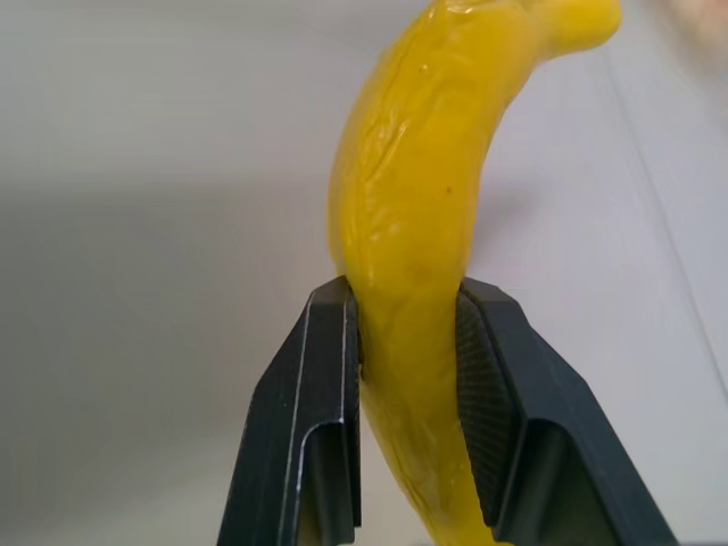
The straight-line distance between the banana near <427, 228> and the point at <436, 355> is 0.023 metres.
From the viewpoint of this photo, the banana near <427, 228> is 0.079 metres away.
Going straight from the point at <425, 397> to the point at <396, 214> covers 0.034 metres.
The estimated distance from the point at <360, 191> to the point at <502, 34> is 0.041 metres.
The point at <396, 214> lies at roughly 0.079 metres from the camera.
